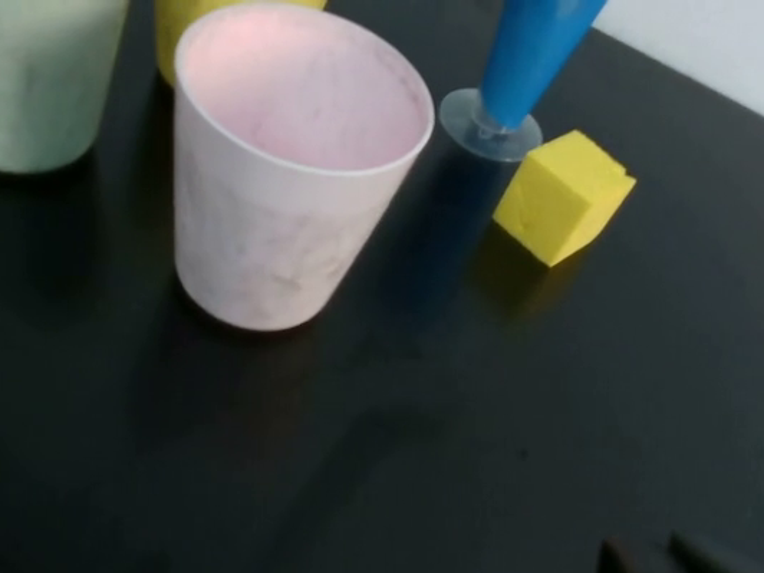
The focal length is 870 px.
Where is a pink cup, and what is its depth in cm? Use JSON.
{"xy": [306, 118], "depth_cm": 30.7}
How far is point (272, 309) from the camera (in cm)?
29.6
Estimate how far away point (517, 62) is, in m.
0.39
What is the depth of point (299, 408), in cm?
29.3
